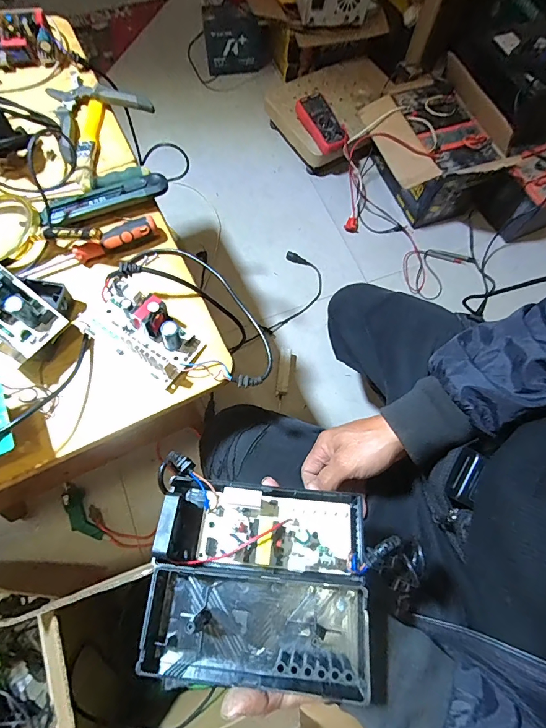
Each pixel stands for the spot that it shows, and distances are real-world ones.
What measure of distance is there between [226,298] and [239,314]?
0.192 ft

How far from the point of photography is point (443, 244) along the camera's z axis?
1.12 metres

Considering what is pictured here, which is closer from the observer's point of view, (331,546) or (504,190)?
(331,546)

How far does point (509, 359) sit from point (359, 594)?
10.08 inches

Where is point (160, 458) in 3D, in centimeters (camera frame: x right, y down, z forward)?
(-26.9, 22.5, 88.0)

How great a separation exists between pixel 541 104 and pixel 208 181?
91.6 centimetres

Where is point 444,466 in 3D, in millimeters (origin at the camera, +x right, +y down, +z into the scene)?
(192, 115, 414)

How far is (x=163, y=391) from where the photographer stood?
0.39 metres

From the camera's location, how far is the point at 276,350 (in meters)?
0.96

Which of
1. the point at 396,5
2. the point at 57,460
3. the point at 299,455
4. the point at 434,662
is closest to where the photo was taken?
the point at 434,662

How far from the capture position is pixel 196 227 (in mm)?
1086

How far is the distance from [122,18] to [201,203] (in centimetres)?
82.9

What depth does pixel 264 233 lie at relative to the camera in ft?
3.61

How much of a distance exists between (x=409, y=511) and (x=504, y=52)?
1129mm

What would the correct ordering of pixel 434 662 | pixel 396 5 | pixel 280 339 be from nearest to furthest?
pixel 434 662 < pixel 280 339 < pixel 396 5

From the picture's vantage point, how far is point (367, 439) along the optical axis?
39.5 centimetres

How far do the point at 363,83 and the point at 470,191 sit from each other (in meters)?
0.49

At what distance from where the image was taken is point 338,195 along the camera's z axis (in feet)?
3.72

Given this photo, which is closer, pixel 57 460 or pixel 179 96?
pixel 57 460

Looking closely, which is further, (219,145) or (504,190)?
(219,145)

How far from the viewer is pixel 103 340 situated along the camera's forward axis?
15.46 inches

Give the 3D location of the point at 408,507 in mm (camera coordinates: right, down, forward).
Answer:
(166, 176, 454)
